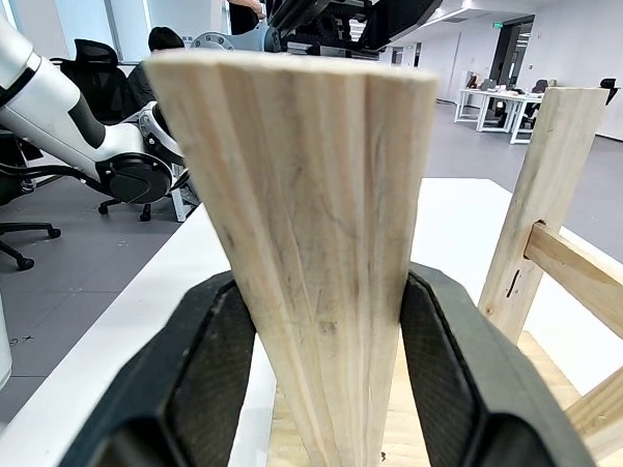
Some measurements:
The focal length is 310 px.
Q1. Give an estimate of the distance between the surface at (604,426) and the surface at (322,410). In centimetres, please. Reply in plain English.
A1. I get 13.7 cm.

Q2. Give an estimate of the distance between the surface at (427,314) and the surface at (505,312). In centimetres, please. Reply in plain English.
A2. I get 19.4 cm.

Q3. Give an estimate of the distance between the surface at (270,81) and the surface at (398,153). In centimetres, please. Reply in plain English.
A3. I get 2.7 cm.

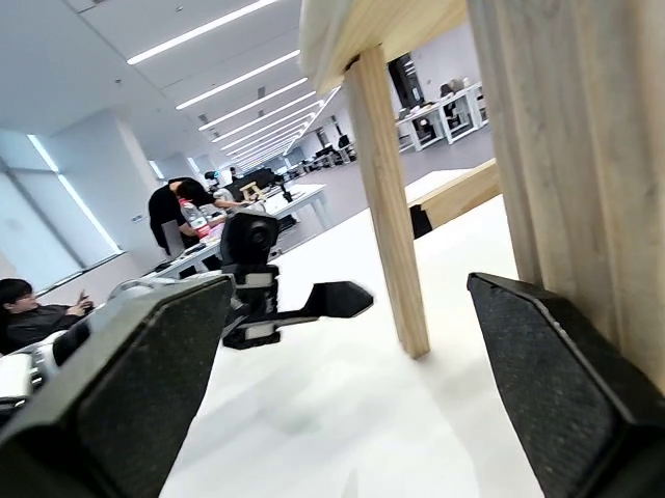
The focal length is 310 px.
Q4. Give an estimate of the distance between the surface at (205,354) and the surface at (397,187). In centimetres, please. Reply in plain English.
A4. I get 16.2 cm.

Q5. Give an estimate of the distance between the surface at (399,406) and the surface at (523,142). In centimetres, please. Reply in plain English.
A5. I get 20.3 cm.

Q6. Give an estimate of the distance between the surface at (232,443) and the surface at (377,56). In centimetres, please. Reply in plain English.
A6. I get 31.4 cm.

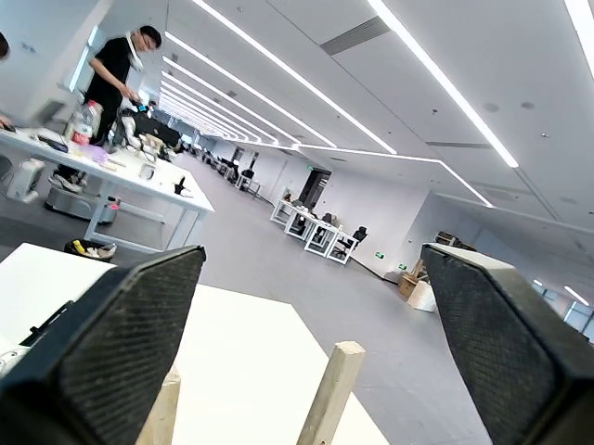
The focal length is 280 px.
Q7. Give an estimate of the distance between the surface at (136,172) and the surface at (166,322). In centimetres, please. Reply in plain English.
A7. I get 215.1 cm.

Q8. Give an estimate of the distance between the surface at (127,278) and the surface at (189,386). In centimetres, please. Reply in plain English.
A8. I get 48.7 cm.

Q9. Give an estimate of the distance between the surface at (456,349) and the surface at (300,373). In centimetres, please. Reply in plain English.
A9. I get 61.7 cm.

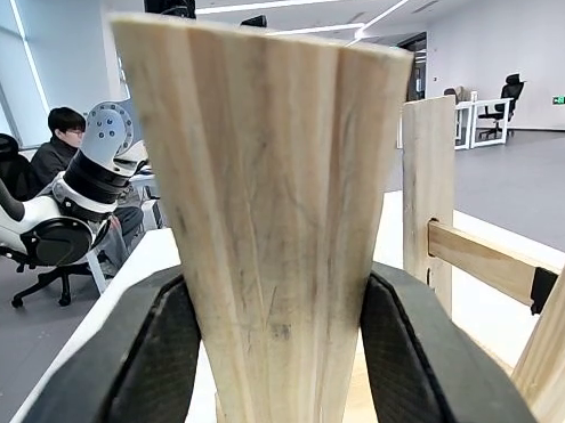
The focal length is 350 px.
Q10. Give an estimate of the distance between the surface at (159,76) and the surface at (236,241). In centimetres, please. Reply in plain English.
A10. I get 3.2 cm.

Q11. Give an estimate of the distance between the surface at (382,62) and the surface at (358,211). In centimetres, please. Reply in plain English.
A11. I get 2.7 cm.

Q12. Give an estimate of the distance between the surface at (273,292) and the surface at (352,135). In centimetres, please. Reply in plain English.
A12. I get 3.7 cm.

